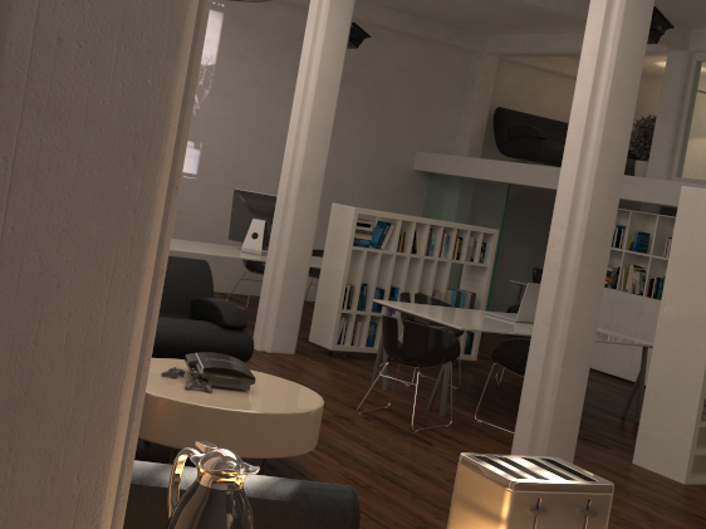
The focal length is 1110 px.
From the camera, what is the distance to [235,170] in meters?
18.6

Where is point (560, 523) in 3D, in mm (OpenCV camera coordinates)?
(589, 732, 3227)

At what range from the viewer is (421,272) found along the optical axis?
47.6ft

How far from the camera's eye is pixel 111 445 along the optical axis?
7.16 ft

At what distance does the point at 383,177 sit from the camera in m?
20.3

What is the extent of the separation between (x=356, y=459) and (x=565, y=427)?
6.20ft

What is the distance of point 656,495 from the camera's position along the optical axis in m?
9.74

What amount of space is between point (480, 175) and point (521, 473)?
52.5 feet

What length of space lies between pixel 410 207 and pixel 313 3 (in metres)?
7.83

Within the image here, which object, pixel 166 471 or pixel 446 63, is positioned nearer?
pixel 166 471

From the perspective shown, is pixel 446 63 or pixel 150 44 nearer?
pixel 150 44

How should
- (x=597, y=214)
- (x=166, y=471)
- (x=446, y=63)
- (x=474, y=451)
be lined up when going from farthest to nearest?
1. (x=446, y=63)
2. (x=474, y=451)
3. (x=597, y=214)
4. (x=166, y=471)

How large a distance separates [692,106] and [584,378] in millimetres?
8419

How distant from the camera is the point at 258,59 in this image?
60.8ft

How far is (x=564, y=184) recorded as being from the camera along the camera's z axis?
9.57 m

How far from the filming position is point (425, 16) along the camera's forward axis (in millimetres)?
19674

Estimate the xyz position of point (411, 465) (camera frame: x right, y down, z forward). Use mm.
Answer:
(475, 1641, 9250)

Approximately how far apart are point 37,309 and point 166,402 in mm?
5557

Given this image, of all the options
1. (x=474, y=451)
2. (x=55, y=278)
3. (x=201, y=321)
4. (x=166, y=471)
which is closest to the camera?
(x=55, y=278)

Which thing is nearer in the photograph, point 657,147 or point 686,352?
point 686,352

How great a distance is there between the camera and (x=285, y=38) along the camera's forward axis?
18.7 metres

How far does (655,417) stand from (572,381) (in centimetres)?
154

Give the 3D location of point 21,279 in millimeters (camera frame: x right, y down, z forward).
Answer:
(-607, 28, 2030)
